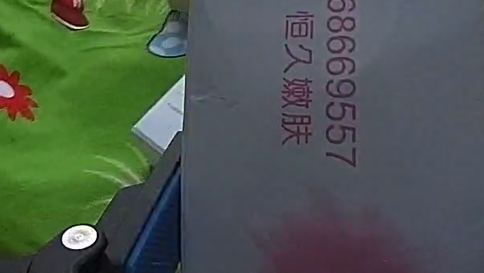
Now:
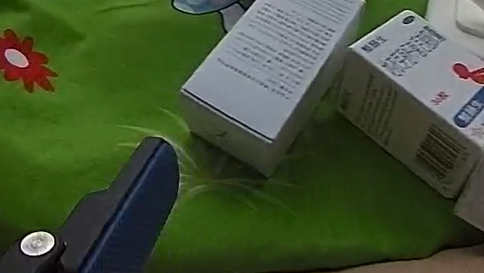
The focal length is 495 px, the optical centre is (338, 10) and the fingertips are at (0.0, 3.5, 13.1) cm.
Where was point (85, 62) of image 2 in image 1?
[65, 96]
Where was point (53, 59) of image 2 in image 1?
[37, 92]
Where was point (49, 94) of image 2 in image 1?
[30, 122]
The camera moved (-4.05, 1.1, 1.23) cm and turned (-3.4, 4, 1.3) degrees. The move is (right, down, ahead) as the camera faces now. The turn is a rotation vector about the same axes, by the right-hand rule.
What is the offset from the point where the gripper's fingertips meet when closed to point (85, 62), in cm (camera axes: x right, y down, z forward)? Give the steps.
Match in image 1: (65, 96)
Lens distortion: too large to triangulate
Depth ~ 21.0 cm
Right of the camera ~ -11.9 cm
Down from the camera ~ 2.4 cm
Offset = (right, down, depth) - fingertips = (-11.9, 2.4, 21.0) - (0.0, 3.5, 13.1) = (-11.9, -1.1, 7.9) cm
If I closed now, would that point be between the fingertips? no
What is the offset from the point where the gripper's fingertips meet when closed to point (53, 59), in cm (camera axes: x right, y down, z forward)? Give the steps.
Match in image 1: (37, 92)
Lens distortion: too large to triangulate
Depth ~ 20.2 cm
Right of the camera ~ -13.2 cm
Down from the camera ~ 2.3 cm
Offset = (right, down, depth) - fingertips = (-13.2, 2.3, 20.2) - (0.0, 3.5, 13.1) = (-13.2, -1.2, 7.1) cm
If I closed now, would that point be between the fingertips? no
